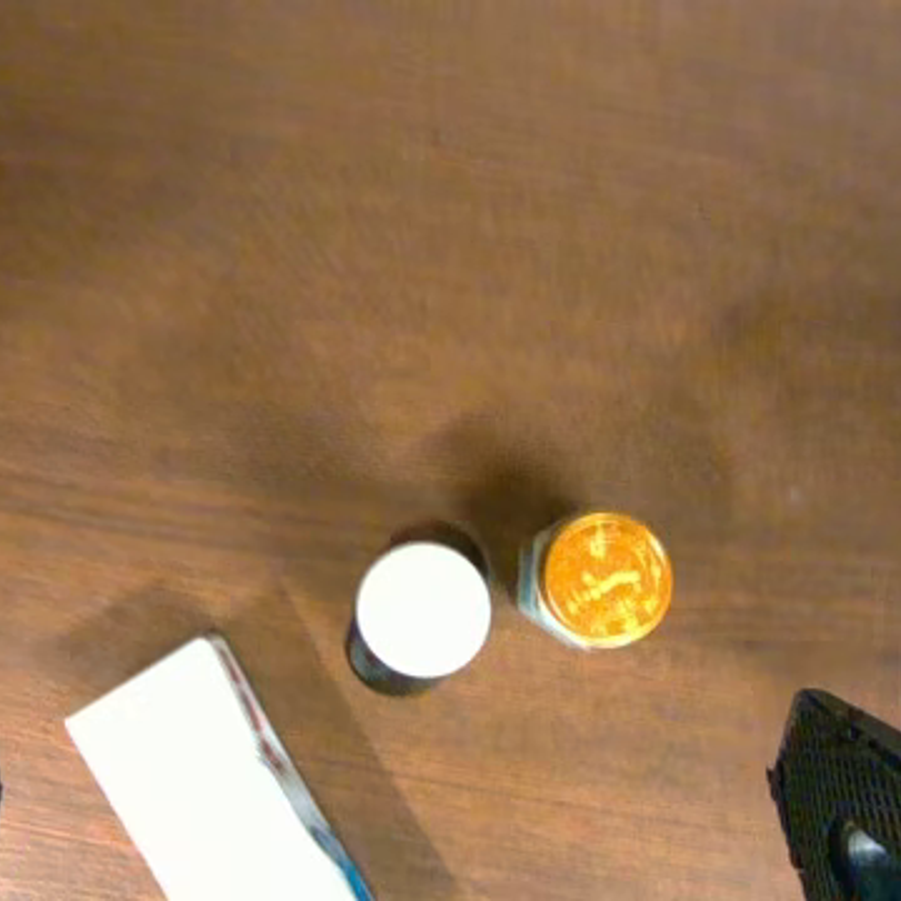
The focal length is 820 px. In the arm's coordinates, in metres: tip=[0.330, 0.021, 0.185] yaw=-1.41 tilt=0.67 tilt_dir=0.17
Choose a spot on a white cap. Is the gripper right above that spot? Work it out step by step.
White cap: pixel (421, 591)
Spot straight below the gripper: (391, 685)
Gap right in the image ≈ 0.007 m
Gap up in the image ≈ 0.021 m
Image right, in the arm's axes = (cos(yaw), sin(yaw)) = (cos(-1.41), sin(-1.41)) = (0.160, -0.987)
Image up, in the arm's axes = (-sin(yaw), cos(yaw)) = (0.987, 0.160)
Move = gap right × image right + gap up × image up = 0.007 × (0.160, -0.987) + 0.021 × (0.987, 0.160) = (0.022, -0.004) m
Goal = tip + move = (0.330, 0.021) + (0.022, -0.004) = (0.352, 0.017) m
Length of the move = √(0.022² + (-0.004)²) = 0.022 m
Lined up (within 0.02 m)? 0.022 ≥ 0.02, so no
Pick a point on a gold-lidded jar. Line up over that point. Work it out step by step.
Gold-lidded jar: pixel (599, 574)
Spot straight below the gripper: (391, 685)
Gap right in the image ≈ 0.062 m
Gap up in the image ≈ 0.030 m
Image right, in the arm's axes = (cos(yaw), sin(yaw)) = (cos(-1.41), sin(-1.41)) = (0.160, -0.987)
Image up, in the arm's axes = (-sin(yaw), cos(yaw)) = (0.987, 0.160)
Move = gap right × image right + gap up × image up = 0.062 × (0.160, -0.987) + 0.030 × (0.987, 0.160) = (0.040, -0.056) m
Goal = tip + move = (0.330, 0.021) + (0.040, -0.056) = (0.370, -0.035) m
Length of the move = √(0.040² + (-0.056)²) = 0.069 m
Lined up already (within 0.02 m)? 0.069 ≥ 0.02, so no
